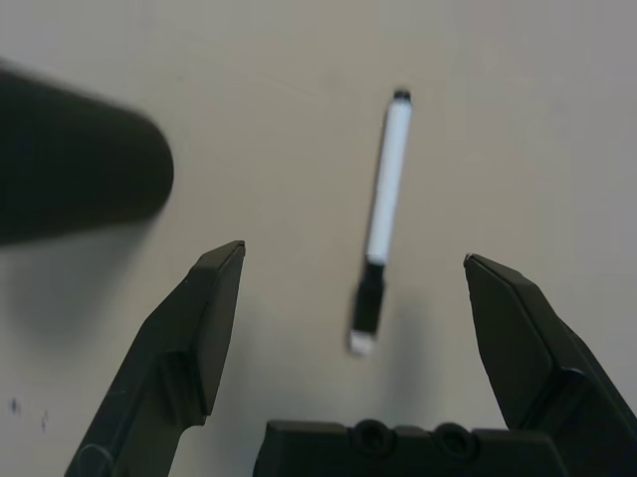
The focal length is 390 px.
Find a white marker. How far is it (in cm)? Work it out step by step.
Position in the image: (399, 114)
Endpoints: (359, 354), (404, 90)
Apparent span = sqrt((404 - 359)**2 + (354 - 90)**2) = 268 px
Physical span ~ 12.5 cm
Distance from the camera = focal length * physical span / apparent span = 390 * 12.5 / 268 = 18.2 cm
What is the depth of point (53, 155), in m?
0.14
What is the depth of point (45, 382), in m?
0.26
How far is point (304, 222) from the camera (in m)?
0.19
